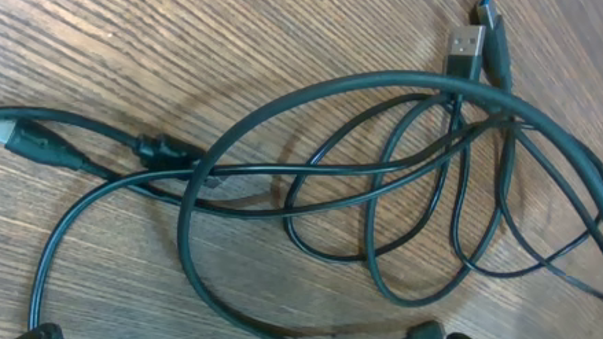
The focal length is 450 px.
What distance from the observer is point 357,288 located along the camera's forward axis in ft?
0.727

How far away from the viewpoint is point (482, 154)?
0.250 meters

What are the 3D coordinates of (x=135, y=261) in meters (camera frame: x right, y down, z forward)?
(-0.060, 0.033, 0.154)

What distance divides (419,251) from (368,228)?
4.7cm

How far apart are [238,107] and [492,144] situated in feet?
0.507

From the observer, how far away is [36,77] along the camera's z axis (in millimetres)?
125

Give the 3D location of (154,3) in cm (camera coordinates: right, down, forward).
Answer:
(-4.6, -5.2, 13.9)

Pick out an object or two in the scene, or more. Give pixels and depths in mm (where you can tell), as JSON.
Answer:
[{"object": "wooden table", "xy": [94, 29], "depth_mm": 131}, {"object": "cables", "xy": [374, 80]}]

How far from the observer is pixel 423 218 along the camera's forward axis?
234mm

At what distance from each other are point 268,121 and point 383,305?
0.124m

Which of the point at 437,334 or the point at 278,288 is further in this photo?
the point at 437,334

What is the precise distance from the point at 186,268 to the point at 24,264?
0.178ft

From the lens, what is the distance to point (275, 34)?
0.541ft

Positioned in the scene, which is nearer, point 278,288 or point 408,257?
point 278,288

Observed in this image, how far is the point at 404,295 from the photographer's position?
0.797 ft

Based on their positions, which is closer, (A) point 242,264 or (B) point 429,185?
(A) point 242,264

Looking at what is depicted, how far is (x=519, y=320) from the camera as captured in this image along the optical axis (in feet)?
1.052

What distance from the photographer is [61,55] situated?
0.416 ft
